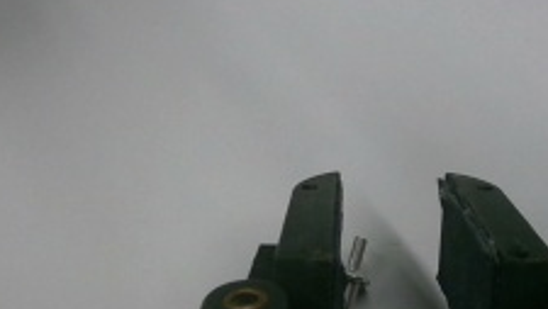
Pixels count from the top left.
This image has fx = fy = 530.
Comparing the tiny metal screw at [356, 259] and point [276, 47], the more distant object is point [276, 47].
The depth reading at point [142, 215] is 14.0 centimeters.
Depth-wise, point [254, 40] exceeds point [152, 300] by 3.9 centimeters.
